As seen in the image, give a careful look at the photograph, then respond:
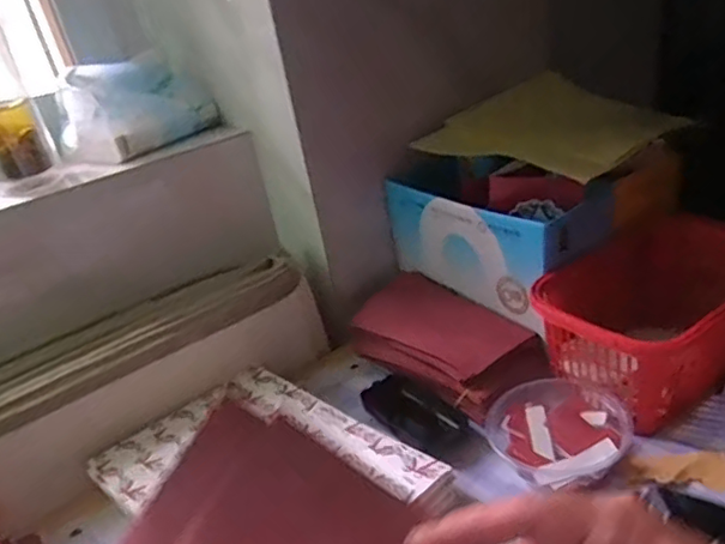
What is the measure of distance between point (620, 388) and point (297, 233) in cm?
37.7

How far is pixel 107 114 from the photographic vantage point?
67.6 cm

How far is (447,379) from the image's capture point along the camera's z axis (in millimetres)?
600

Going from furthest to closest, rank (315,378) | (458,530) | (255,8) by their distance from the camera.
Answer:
(315,378)
(255,8)
(458,530)

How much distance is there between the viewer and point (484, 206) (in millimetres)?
626

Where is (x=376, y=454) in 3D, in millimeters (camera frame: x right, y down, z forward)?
(12, 150, 538)

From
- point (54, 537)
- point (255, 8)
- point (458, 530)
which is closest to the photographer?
point (458, 530)

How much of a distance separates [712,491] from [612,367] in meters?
0.12

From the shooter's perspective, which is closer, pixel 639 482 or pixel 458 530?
pixel 458 530

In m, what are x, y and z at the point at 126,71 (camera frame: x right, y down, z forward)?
(-0.223, -0.190, 0.705)

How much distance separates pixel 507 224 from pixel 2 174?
45.3 centimetres

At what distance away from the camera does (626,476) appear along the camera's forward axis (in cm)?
51.0

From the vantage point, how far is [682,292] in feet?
2.06

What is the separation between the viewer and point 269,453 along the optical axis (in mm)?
252

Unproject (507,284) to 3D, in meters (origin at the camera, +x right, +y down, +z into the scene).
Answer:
(0.141, 0.012, 0.639)

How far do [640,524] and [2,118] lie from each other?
0.63 metres

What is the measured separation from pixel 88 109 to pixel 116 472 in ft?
1.10

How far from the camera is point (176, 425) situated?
2.027ft

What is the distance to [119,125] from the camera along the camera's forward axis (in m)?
0.68

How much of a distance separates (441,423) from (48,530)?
1.121ft

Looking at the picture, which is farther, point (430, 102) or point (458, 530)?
point (430, 102)

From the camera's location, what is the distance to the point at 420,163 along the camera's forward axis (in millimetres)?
707
